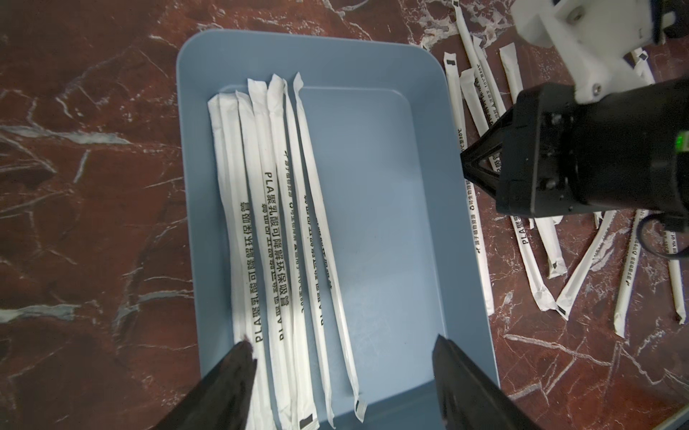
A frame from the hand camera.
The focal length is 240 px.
Q1. How far should you strafe to line up with the straws at x=276, y=224? Report lengths in cm. Positive means right.
A1. -4.8

Q2. Vertical misalignment, gripper frame, to the straws at x=276, y=224: how much and which way? Report lengths in cm. Count up as positive.
A2. +0.4

Q3. Still short of the straws at x=276, y=224 after the jaws advance 20 cm straight ahead? Write 1 for yes and 0 for no.
A3. 0

